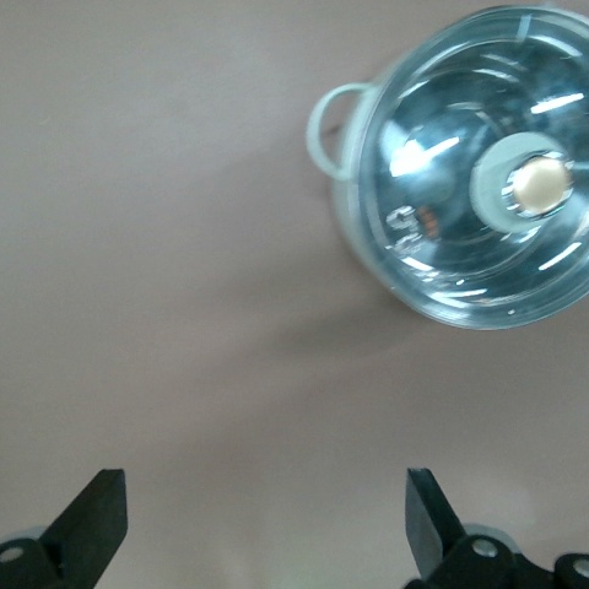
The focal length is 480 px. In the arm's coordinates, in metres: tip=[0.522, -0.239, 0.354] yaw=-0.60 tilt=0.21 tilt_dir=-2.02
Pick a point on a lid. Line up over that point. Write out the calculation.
Lid: at (509, 152)
Going straight down, the gripper lands at: (276, 260)
Offset right in the image: about 0.165 m
Offset up in the image: about 0.107 m
Image right, in the arm's axes = (cos(yaw), sin(yaw)) = (cos(-0.60), sin(-0.60)) = (0.825, -0.565)
Image up, in the arm's axes = (-sin(yaw), cos(yaw)) = (0.565, 0.825)
Move = offset right * image right + offset up * image up = 0.165 * (0.825, -0.565) + 0.107 * (0.565, 0.825) = (0.197, -0.005) m
New position = tip + move = (0.522, -0.239) + (0.197, -0.005) = (0.719, -0.244) m
Distance to move = sqrt(0.197^2 + (-0.005)^2) = 0.197 m
Lined up before moving (within 0.02 m)? 0.197 >= 0.02, so no
